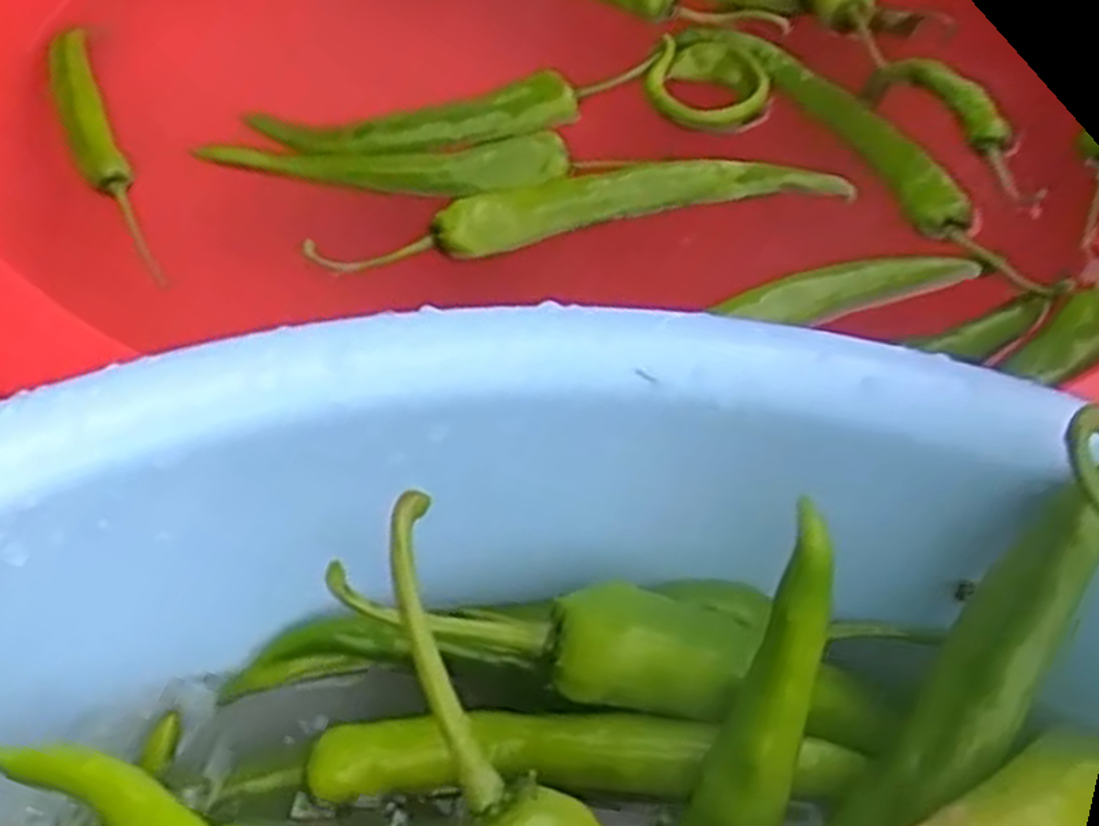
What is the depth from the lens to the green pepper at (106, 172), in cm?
53.5
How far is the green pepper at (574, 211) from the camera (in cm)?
51.4
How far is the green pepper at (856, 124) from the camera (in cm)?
55.3
